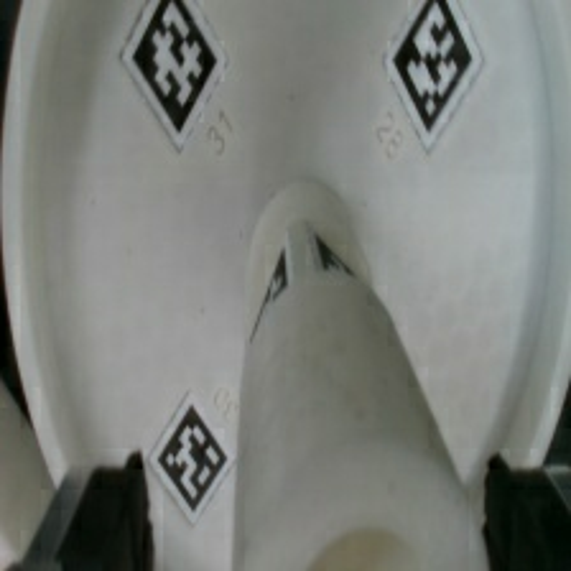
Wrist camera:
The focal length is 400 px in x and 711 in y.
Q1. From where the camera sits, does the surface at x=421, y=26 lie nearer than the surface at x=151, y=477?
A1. Yes

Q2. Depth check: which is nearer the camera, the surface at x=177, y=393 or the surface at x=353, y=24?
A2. The surface at x=353, y=24 is the nearer one.

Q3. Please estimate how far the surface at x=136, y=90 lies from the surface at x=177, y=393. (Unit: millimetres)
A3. It comes to 67 mm.

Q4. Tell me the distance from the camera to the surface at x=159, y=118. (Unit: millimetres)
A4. I'd estimate 143 mm.

